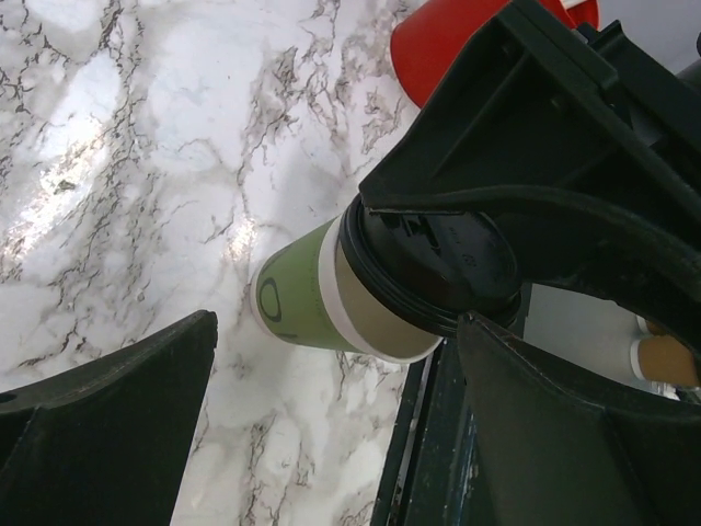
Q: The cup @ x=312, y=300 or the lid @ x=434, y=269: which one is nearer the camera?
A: The lid.
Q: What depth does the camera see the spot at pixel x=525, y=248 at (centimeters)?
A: Around 21.2 cm.
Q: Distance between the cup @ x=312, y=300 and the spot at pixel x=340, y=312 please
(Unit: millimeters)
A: Around 21 mm.
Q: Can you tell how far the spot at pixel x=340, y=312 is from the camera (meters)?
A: Around 0.190 m.
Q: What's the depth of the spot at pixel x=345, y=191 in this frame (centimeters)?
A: Around 35.4 cm.
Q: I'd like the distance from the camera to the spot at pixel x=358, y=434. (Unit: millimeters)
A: Around 321 mm.
